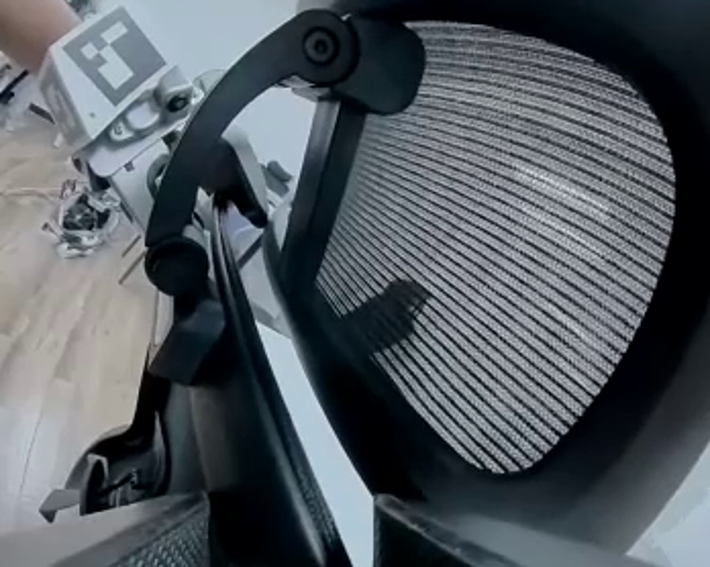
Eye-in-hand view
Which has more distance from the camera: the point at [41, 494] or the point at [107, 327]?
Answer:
point at [107, 327]
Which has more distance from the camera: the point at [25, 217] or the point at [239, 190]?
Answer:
point at [25, 217]
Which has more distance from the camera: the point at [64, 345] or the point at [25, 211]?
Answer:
point at [25, 211]
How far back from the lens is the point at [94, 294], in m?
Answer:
1.126
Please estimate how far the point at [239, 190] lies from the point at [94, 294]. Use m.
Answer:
1.392
